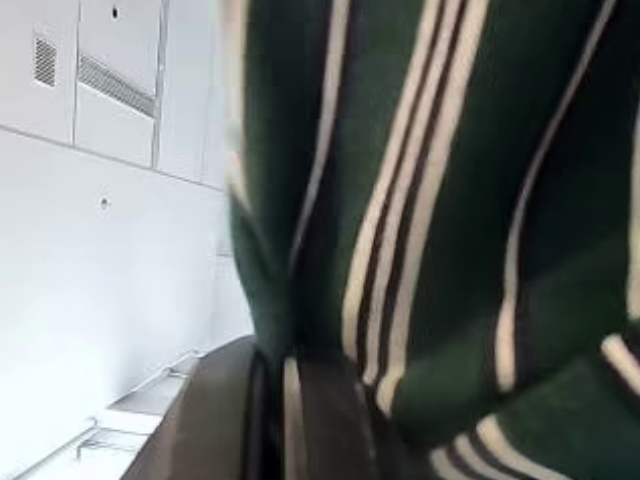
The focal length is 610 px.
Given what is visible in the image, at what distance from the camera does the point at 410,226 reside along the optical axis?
0.094m

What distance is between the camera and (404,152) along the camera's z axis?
9.3 centimetres

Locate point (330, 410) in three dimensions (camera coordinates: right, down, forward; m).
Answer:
(0.001, 0.021, 0.073)

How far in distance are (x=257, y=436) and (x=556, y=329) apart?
0.049 m

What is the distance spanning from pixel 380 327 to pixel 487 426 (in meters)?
0.021

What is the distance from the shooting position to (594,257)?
96mm

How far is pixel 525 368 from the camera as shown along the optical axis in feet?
0.305

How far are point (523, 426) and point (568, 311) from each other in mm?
18

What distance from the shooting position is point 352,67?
0.093 meters

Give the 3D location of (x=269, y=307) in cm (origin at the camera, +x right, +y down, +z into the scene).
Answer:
(-0.8, 1.1, 9.4)

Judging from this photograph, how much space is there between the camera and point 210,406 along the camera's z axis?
0.073m

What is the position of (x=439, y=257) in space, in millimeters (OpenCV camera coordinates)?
(18, 3, 95)

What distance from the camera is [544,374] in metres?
0.092

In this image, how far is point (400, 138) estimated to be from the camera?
93 millimetres

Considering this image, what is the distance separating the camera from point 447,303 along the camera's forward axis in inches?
3.78
